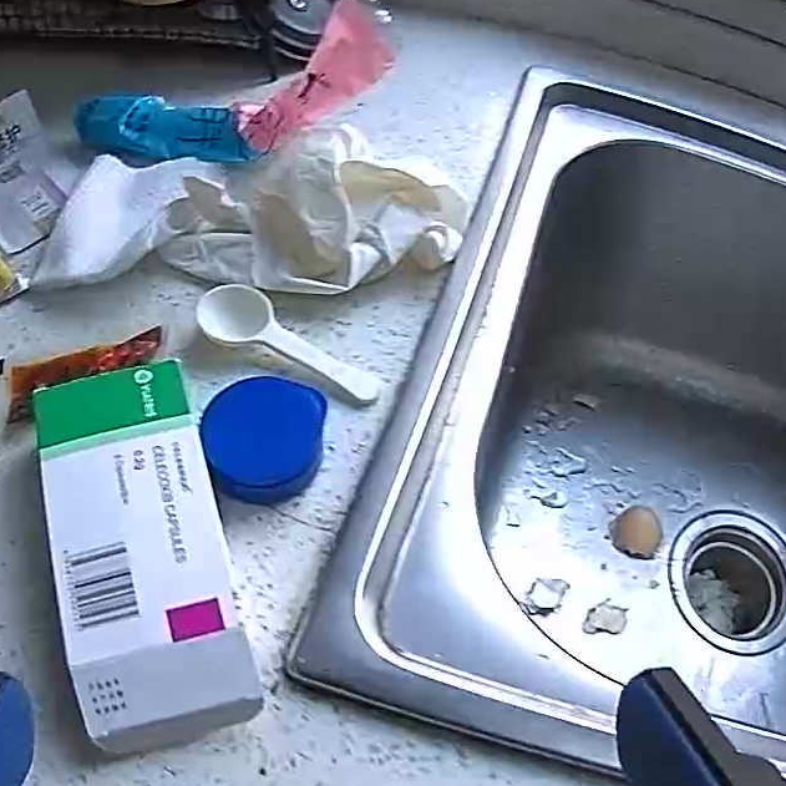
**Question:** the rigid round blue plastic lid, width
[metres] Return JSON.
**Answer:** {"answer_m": 0.042}

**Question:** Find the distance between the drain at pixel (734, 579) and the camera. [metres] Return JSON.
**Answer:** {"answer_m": 0.466}

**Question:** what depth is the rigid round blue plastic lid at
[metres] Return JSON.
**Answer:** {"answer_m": 0.259}

